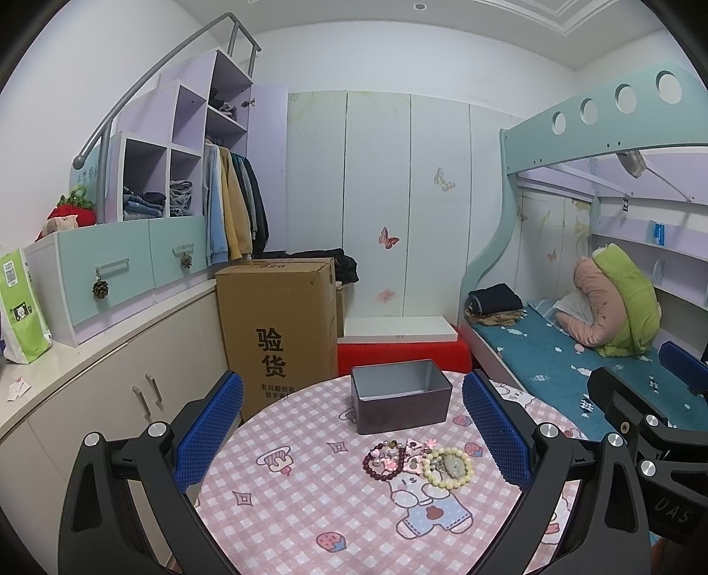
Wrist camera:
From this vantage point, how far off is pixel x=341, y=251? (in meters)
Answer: approximately 1.42 meters
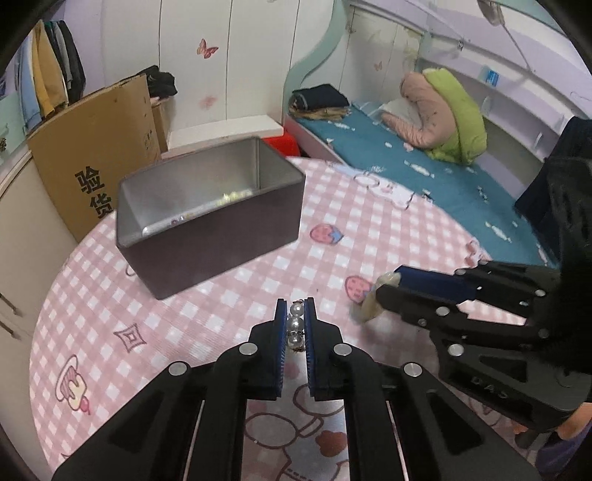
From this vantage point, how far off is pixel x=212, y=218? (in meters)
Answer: approximately 0.14 meters
